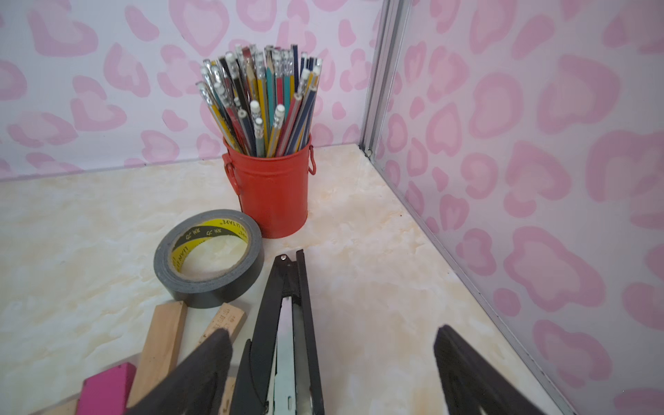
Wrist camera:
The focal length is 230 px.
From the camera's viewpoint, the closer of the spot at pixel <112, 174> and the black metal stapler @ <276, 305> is the black metal stapler @ <276, 305>.
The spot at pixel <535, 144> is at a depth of 25.3 centimetres.
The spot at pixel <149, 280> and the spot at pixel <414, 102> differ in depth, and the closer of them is the spot at pixel <149, 280>.
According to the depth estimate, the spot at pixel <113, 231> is 29.7 centimetres from the camera.
